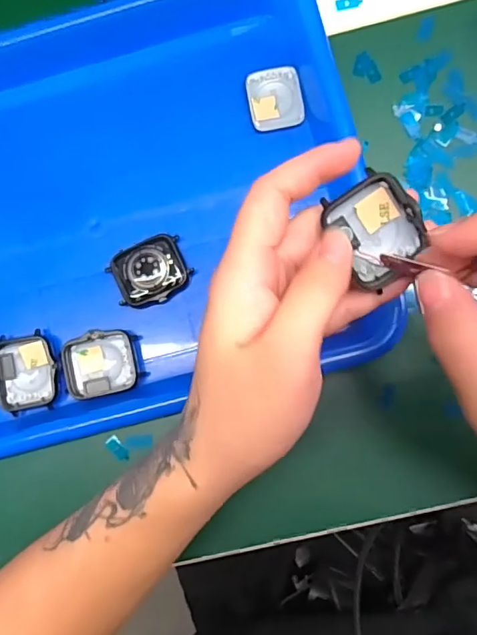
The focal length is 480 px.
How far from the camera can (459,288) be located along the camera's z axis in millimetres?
183

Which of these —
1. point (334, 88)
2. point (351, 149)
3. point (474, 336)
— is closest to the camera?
point (474, 336)

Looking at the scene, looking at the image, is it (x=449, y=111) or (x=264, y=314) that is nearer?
(x=264, y=314)

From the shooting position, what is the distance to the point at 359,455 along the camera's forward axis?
300mm

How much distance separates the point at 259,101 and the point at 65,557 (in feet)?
0.907

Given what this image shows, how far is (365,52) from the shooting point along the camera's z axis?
31.0 cm

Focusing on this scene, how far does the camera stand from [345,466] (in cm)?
30.1

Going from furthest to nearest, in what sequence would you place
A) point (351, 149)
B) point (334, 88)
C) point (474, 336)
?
point (334, 88)
point (351, 149)
point (474, 336)

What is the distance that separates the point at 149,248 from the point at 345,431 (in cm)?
16.6

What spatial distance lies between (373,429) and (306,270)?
0.488 feet

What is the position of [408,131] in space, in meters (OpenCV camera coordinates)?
(0.107, -0.117, 0.303)

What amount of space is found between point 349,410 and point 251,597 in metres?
0.195

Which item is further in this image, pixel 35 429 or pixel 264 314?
pixel 35 429

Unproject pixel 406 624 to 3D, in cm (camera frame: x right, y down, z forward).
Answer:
(11.6, 21.2, 33.2)

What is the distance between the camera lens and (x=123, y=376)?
296mm

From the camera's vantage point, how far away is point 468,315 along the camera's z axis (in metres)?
0.180

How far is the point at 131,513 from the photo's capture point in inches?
8.10

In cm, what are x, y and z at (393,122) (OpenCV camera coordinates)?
(9.8, -12.3, 30.5)

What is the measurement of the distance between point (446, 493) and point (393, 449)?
3.8 cm

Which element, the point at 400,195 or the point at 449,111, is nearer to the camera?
the point at 400,195

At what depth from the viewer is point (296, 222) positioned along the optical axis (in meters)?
0.217

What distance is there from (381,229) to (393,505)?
176mm

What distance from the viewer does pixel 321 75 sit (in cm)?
28.6
